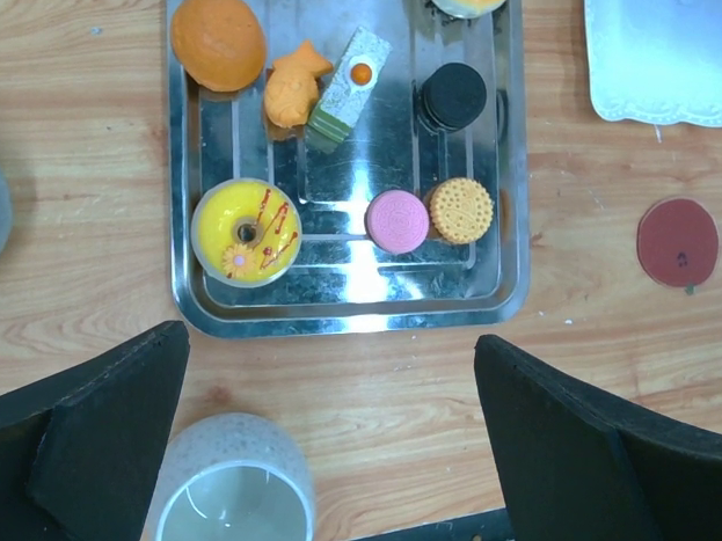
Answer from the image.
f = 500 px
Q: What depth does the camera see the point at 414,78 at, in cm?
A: 37.4 centimeters.
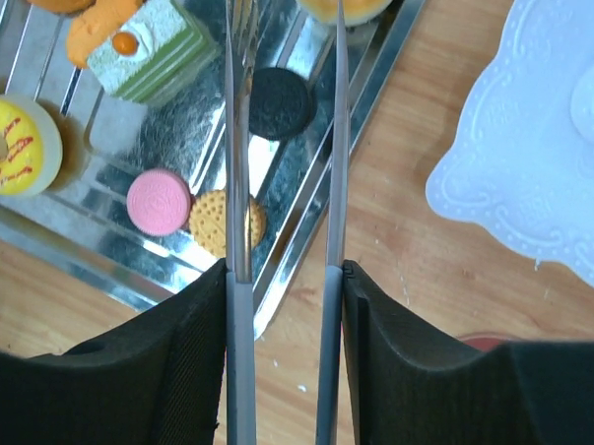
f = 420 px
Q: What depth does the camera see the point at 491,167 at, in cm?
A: 25.6 centimeters.
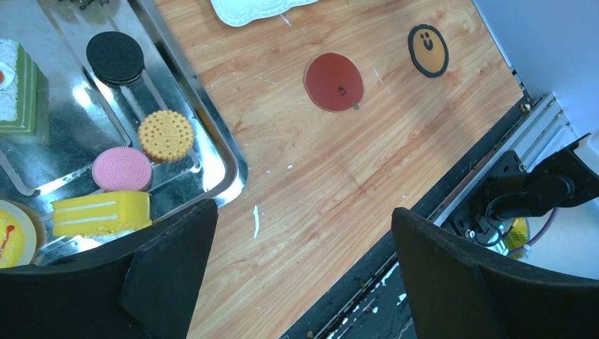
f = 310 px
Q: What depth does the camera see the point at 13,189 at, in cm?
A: 24.3 centimeters.
